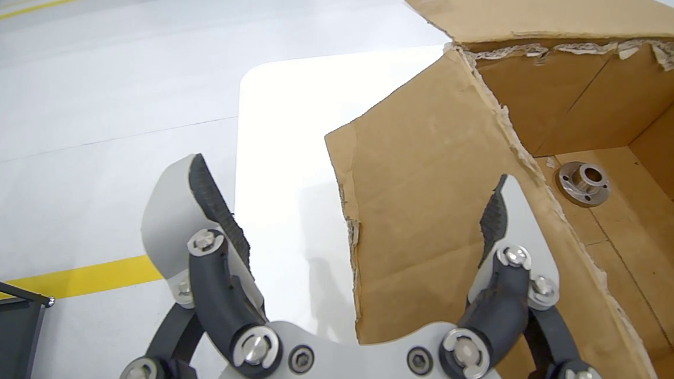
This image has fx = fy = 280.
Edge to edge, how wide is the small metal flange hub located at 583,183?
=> 5.6cm
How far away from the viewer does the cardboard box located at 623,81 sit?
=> 25.4cm
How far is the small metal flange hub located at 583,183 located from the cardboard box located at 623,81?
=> 11.0cm
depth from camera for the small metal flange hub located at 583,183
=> 29.9cm
